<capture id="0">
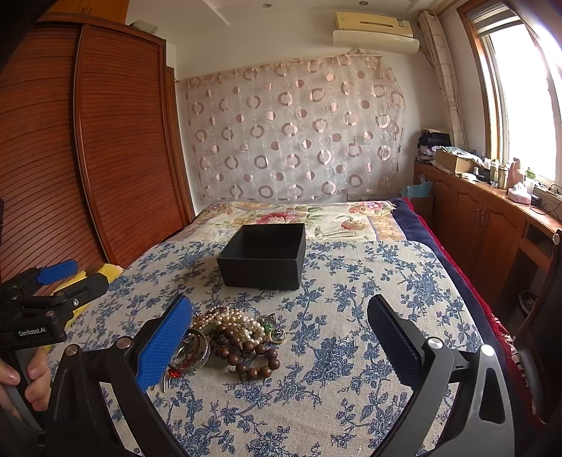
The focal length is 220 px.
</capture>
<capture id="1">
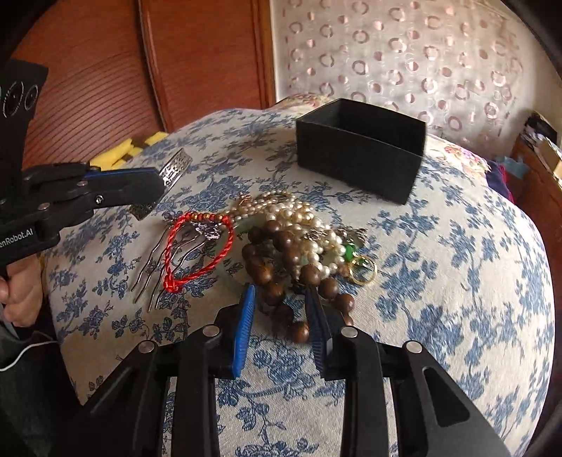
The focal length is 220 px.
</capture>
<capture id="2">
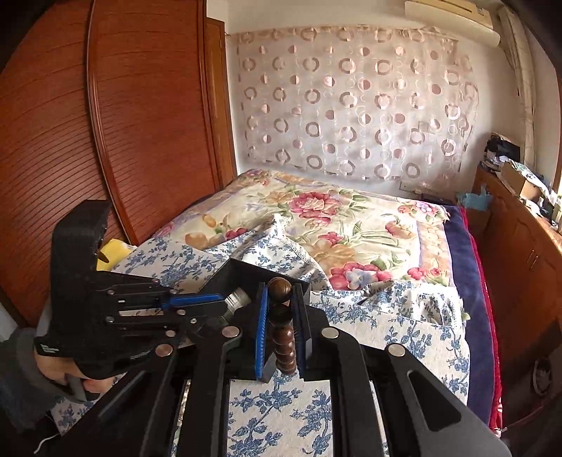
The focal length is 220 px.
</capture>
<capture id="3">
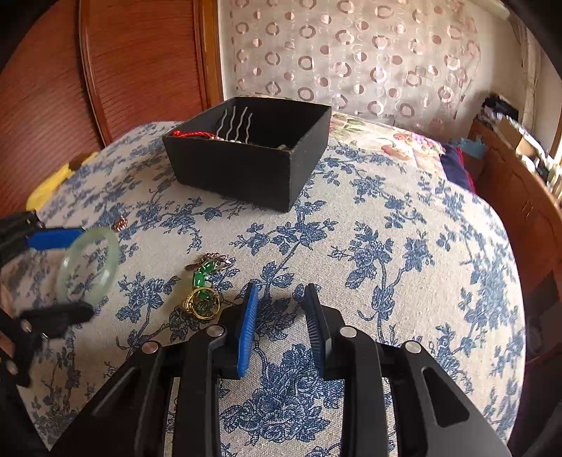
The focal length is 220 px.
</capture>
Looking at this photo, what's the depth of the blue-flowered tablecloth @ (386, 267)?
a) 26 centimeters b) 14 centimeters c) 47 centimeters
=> b) 14 centimeters
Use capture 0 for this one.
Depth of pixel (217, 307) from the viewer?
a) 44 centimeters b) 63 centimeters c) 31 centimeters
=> c) 31 centimeters
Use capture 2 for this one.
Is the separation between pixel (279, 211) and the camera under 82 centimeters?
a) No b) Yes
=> a) No
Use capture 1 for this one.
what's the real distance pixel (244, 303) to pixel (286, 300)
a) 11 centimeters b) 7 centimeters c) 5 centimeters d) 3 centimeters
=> c) 5 centimeters
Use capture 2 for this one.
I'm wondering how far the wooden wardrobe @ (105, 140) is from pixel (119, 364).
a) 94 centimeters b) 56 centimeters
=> a) 94 centimeters
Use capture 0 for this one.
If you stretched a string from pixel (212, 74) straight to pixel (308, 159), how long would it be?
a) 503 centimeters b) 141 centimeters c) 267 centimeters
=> b) 141 centimeters
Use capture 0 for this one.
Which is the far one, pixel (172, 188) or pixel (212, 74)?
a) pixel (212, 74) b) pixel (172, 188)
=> a) pixel (212, 74)
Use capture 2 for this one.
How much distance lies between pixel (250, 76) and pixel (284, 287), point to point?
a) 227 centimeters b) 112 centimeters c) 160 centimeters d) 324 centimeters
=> a) 227 centimeters
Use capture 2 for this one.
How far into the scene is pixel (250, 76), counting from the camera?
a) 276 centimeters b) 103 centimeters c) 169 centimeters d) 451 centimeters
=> c) 169 centimeters
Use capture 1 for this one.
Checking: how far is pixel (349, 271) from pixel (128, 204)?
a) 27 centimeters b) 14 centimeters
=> b) 14 centimeters
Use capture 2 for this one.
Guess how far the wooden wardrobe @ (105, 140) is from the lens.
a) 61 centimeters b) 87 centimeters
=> a) 61 centimeters
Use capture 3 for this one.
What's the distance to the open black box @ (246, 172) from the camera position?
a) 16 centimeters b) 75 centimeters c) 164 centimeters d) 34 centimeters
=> a) 16 centimeters
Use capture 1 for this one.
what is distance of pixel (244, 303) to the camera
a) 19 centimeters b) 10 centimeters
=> b) 10 centimeters
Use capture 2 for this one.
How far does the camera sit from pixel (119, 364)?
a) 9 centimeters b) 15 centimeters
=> a) 9 centimeters
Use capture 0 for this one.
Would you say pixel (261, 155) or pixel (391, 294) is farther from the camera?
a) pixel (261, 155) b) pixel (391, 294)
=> a) pixel (261, 155)
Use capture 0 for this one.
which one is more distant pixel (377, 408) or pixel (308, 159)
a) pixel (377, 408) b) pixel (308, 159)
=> b) pixel (308, 159)
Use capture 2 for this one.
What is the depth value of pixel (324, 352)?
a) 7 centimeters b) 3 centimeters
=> a) 7 centimeters
